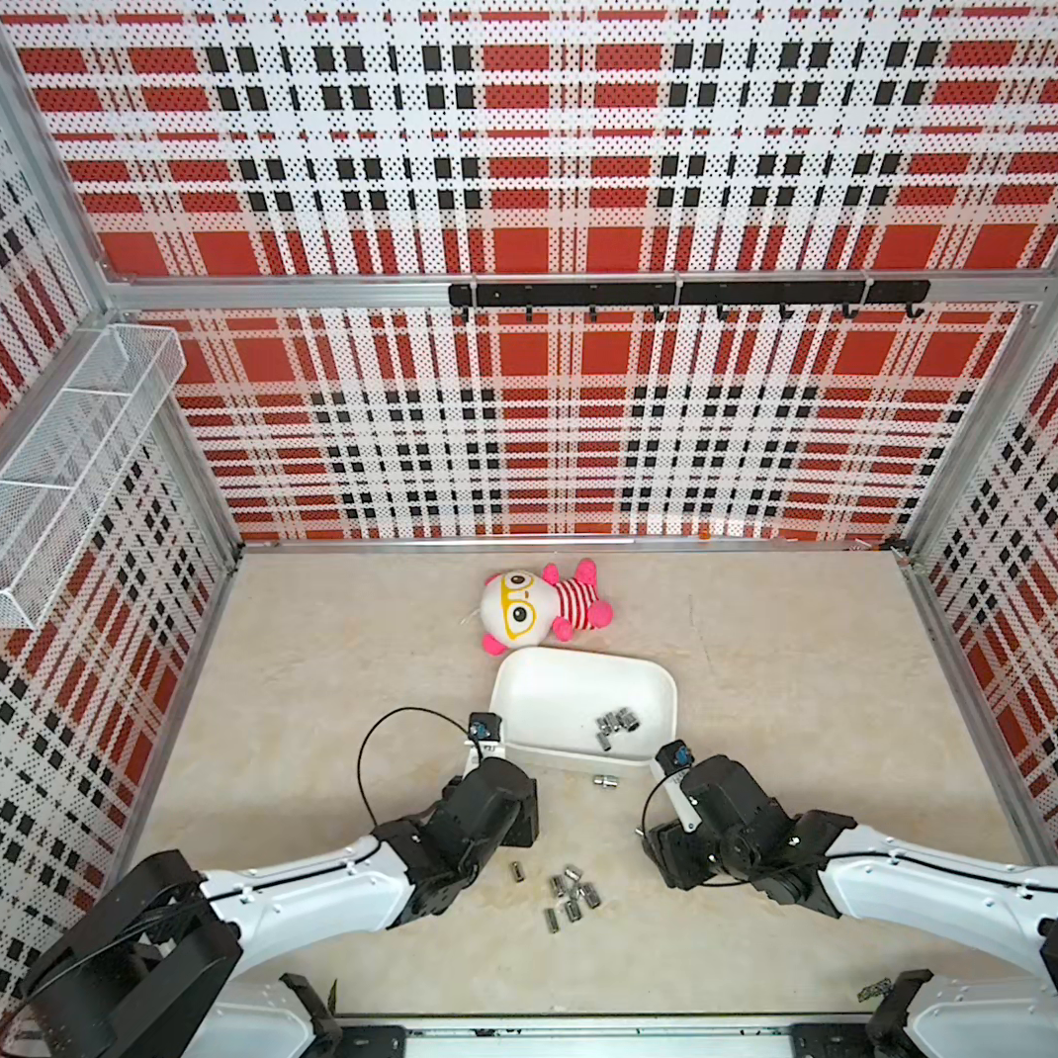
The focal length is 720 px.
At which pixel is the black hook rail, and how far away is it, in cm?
(525, 297), 89.8 cm
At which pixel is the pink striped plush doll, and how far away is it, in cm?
(519, 608), 105.3 cm
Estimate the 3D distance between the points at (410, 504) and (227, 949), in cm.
89.3
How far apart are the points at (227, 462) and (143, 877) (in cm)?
84.1
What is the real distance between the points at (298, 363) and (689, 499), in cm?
65.8
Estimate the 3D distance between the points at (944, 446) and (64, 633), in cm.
125.3
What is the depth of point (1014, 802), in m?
0.968
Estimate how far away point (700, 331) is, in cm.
99.0
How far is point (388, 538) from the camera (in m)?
1.293
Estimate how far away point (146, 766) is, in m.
1.028
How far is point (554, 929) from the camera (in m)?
0.835
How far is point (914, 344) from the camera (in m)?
1.003
